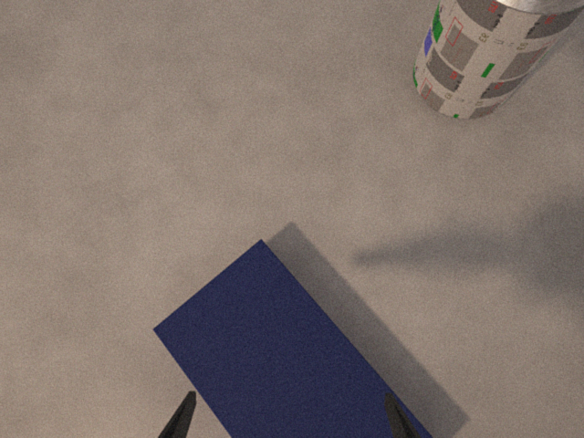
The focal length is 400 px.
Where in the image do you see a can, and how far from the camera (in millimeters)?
(485, 51), 230 millimeters

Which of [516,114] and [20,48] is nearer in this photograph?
[516,114]

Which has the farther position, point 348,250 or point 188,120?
point 188,120

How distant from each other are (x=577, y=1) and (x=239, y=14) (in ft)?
0.783

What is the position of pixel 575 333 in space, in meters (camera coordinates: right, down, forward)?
(0.182, 0.074, 0.256)

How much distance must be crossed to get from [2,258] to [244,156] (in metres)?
0.185

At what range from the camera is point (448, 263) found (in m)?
0.271

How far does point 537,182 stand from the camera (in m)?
0.285

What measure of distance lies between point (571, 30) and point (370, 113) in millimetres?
180

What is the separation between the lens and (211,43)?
32.6cm

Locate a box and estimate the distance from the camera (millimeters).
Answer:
(275, 358), 229 millimeters

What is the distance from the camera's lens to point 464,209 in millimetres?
281

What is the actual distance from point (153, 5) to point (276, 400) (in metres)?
0.324

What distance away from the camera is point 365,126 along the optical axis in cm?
30.1

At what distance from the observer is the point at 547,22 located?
203mm

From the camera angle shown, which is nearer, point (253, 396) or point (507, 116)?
point (253, 396)

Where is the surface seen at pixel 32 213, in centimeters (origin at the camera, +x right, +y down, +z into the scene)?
(-18.9, -0.4, 29.0)

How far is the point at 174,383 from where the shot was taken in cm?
25.5

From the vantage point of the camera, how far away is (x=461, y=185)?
0.286 meters
